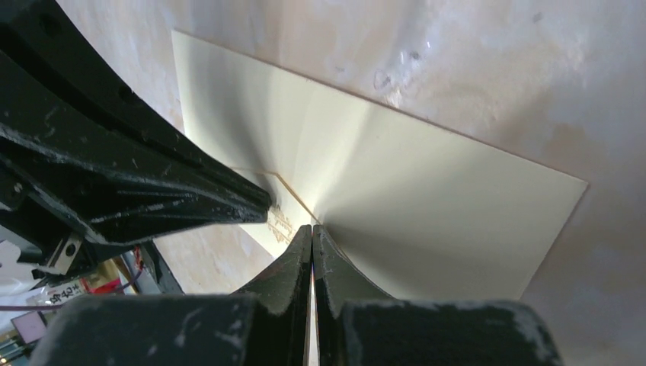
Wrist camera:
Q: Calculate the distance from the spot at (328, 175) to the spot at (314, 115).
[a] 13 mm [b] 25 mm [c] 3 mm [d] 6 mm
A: b
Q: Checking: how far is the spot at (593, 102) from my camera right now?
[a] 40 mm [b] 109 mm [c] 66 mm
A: c
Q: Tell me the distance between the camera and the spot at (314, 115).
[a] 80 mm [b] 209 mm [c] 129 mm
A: c
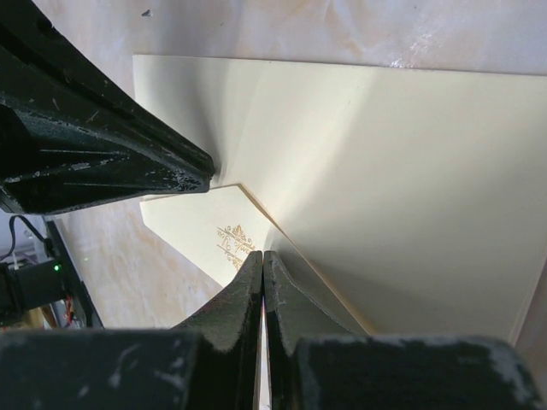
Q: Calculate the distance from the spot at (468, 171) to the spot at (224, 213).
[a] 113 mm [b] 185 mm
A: a
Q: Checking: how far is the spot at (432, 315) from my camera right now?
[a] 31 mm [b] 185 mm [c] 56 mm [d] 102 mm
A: d
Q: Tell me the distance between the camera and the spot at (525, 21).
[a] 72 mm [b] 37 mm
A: a
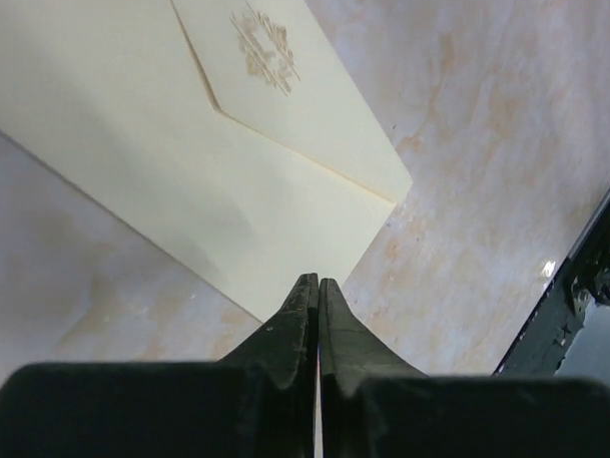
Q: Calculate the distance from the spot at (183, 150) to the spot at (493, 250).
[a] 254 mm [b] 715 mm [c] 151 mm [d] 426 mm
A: a
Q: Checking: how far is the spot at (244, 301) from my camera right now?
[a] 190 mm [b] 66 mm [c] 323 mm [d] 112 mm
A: a
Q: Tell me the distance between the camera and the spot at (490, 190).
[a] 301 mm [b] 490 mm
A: a
